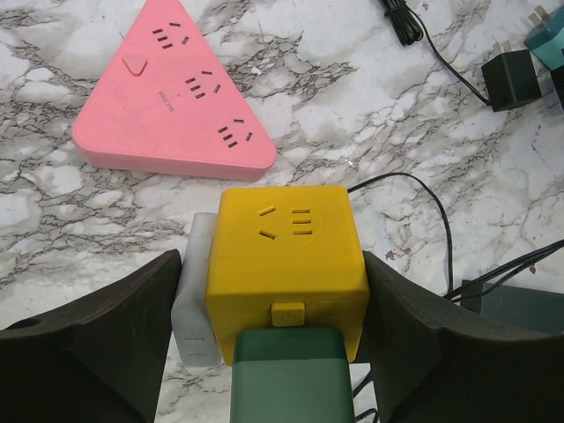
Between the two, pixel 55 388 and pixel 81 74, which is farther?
pixel 81 74

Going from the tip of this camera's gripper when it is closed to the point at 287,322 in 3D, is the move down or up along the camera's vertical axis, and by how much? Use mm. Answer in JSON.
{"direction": "down", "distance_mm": 19}

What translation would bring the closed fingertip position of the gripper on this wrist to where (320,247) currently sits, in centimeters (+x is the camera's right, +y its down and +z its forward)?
(2.0, -0.7, -1.9)

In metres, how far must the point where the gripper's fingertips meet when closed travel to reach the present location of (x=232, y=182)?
0.14

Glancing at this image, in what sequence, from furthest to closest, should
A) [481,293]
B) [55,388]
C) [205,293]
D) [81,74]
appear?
1. [481,293]
2. [81,74]
3. [205,293]
4. [55,388]

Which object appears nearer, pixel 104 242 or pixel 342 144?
pixel 104 242

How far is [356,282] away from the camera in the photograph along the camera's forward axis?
0.12m

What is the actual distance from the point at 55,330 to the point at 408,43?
13.72 inches

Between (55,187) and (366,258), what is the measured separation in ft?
0.77

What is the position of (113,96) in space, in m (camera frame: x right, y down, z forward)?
(-0.112, -0.078, 0.223)

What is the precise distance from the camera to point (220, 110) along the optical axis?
0.25 m

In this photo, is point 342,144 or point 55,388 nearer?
point 55,388

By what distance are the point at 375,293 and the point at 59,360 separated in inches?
3.51

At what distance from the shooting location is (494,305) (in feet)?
0.97

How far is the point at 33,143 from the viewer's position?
0.825 ft

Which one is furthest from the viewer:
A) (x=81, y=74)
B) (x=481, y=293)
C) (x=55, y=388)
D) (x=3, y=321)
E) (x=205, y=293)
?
(x=481, y=293)

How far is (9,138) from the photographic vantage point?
9.77 inches

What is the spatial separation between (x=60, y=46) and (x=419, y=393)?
1.054 feet

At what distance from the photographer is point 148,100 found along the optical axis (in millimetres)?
231

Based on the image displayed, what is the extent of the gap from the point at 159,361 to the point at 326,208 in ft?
0.28

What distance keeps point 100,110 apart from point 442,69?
30.2 cm

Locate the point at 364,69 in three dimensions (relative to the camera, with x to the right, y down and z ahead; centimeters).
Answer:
(7.2, -13.4, 31.3)

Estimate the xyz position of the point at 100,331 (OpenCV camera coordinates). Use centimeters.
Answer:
(-4.4, 2.7, 8.1)

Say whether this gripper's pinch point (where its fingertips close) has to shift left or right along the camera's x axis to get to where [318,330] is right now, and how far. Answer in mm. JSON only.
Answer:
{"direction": "right", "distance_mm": 19}

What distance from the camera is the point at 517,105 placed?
1.071 ft

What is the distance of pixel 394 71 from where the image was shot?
0.32 m

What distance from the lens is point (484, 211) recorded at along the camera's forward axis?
327mm
